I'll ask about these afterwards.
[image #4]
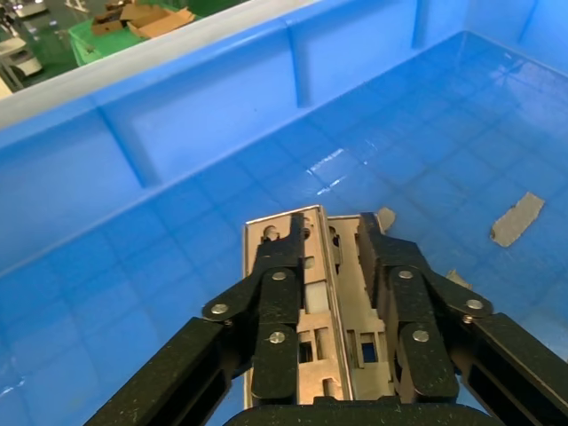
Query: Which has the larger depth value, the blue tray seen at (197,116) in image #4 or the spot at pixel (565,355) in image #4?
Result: The blue tray seen at (197,116) in image #4, by depth.
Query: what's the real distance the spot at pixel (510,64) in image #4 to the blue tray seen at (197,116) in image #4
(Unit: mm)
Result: Best guess: 266 millimetres.
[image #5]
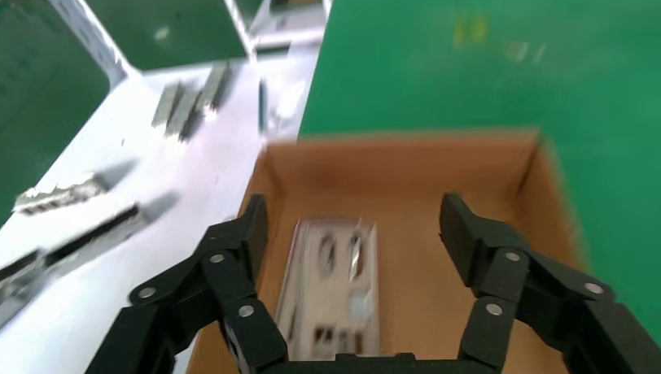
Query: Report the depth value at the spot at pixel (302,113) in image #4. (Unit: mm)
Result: Approximately 290 millimetres.
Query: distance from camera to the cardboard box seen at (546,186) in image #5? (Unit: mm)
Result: The camera is 200 millimetres from the cardboard box seen at (546,186) in image #5.
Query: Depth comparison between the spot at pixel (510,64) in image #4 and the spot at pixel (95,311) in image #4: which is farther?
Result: The spot at pixel (510,64) in image #4 is further.
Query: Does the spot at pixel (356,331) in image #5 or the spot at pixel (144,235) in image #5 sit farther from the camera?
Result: That would be the spot at pixel (144,235) in image #5.
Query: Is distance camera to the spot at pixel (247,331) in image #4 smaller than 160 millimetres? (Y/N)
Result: Y
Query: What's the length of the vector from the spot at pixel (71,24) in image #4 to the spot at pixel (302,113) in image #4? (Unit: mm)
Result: Somewhere around 3028 millimetres.
